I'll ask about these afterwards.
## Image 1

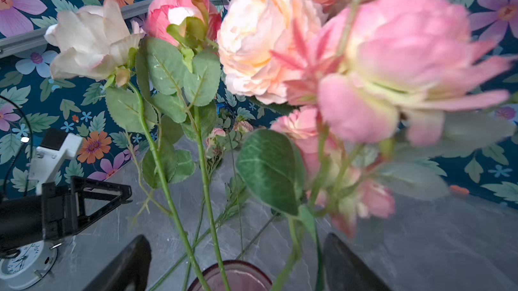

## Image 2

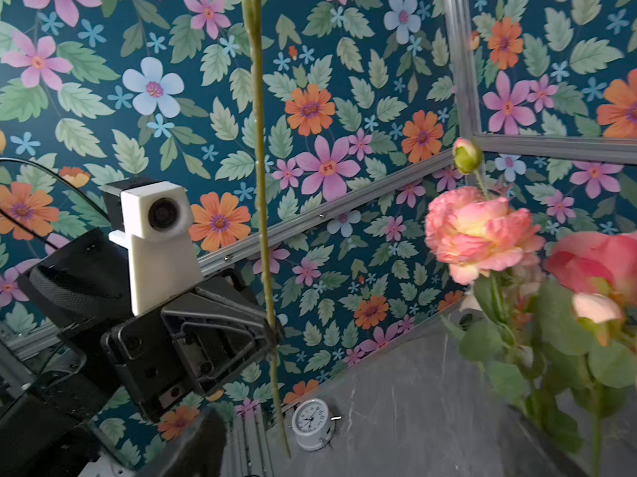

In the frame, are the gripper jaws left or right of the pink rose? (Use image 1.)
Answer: Right
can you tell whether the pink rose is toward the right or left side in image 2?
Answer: Right
